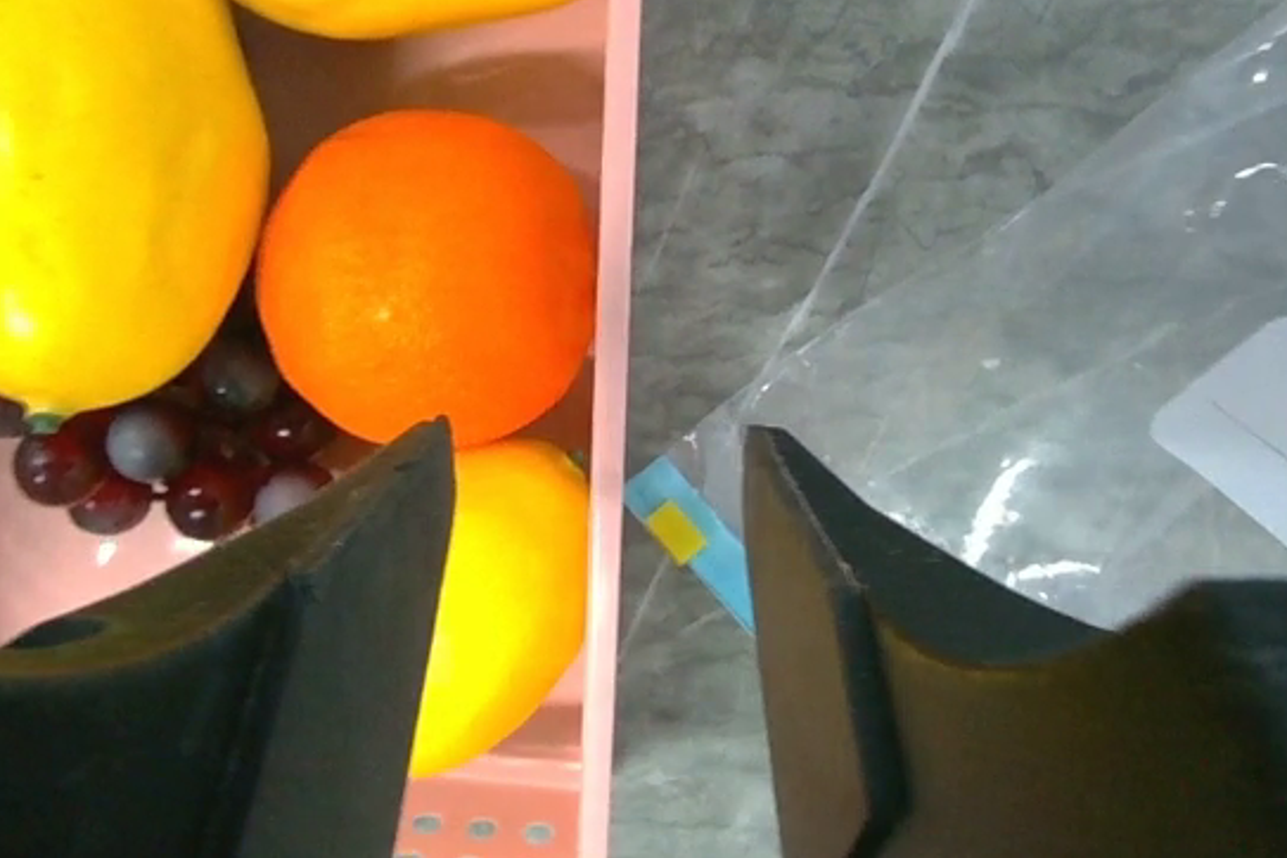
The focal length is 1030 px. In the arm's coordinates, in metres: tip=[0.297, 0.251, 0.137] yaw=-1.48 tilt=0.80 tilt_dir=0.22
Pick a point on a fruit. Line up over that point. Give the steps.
Fruit: pixel (427, 276)
Going straight down, the gripper lands at: (638, 402)
Offset right in the image ≈ -0.044 m
Offset up in the image ≈ 0.022 m
Image right, in the arm's axes = (cos(yaw), sin(yaw)) = (cos(-1.48), sin(-1.48)) = (0.091, -0.996)
Image up, in the arm's axes = (-sin(yaw), cos(yaw)) = (0.996, 0.091)
Move = offset right × image right + offset up × image up = -0.044 × (0.091, -0.996) + 0.022 × (0.996, 0.091) = (0.018, 0.046) m
Goal = tip + move = (0.297, 0.251) + (0.018, 0.046) = (0.315, 0.297) m
Length of the move = √(0.018² + 0.046²) = 0.049 m
Lined up before the move (within 0.02 m)? 0.049 ≥ 0.02, so no
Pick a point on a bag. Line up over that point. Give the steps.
Bag: pixel (1157, 276)
Going straight down, the gripper lands at: (638, 402)
Offset right in the image ≈ 0.120 m
Offset up in the image ≈ 0.020 m
Image right, in the arm's axes = (cos(yaw), sin(yaw)) = (cos(-1.48), sin(-1.48)) = (0.091, -0.996)
Image up, in the arm's axes = (-sin(yaw), cos(yaw)) = (0.996, 0.091)
Move = offset right × image right + offset up × image up = 0.120 × (0.091, -0.996) + 0.020 × (0.996, 0.091) = (0.031, -0.118) m
Goal = tip + move = (0.297, 0.251) + (0.031, -0.118) = (0.328, 0.133) m
Length of the move = √(0.031² + (-0.118)²) = 0.122 m
Lined up before the move (within 0.02 m)? 0.122 ≥ 0.02, so no
